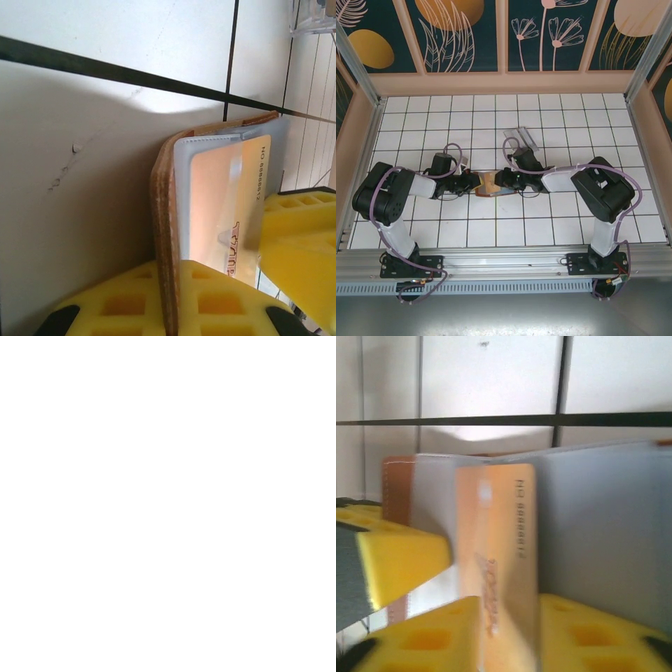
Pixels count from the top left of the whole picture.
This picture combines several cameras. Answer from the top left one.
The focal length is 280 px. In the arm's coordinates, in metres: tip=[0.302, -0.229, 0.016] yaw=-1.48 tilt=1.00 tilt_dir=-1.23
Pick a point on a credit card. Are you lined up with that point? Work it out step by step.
Credit card: at (224, 192)
Spot straight below the gripper: (152, 266)
Error right in the image ~ 0.024 m
Error up in the image ~ 0.024 m
Image right, in the arm's axes = (cos(yaw), sin(yaw)) = (cos(-1.48), sin(-1.48)) = (0.091, -0.996)
Image up, in the arm's axes = (-sin(yaw), cos(yaw)) = (0.996, 0.091)
Move = error right * image right + error up * image up = 0.024 * (0.091, -0.996) + 0.024 * (0.996, 0.091) = (0.026, -0.022) m
New position = tip + move = (0.302, -0.229) + (0.026, -0.022) = (0.328, -0.251) m
Distance to move = sqrt(0.026**2 + (-0.022)**2) = 0.034 m
Lined up (within 0.02 m)? 0.034 >= 0.02, so no
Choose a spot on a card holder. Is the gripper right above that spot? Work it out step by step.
Card holder: at (163, 213)
Spot straight below the gripper: (152, 266)
Error right in the image ~ -0.021 m (measured in the arm's xy plane; from this camera angle, the point appears right of the landing spot)
Error up in the image ~ 0.032 m
Image right, in the arm's axes = (cos(yaw), sin(yaw)) = (cos(-1.48), sin(-1.48)) = (0.091, -0.996)
Image up, in the arm's axes = (-sin(yaw), cos(yaw)) = (0.996, 0.091)
Move = error right * image right + error up * image up = -0.021 * (0.091, -0.996) + 0.032 * (0.996, 0.091) = (0.030, 0.024) m
New position = tip + move = (0.302, -0.229) + (0.030, 0.024) = (0.332, -0.205) m
Distance to move = sqrt(0.030**2 + 0.024**2) = 0.038 m
Lined up (within 0.02 m)? 0.038 >= 0.02, so no
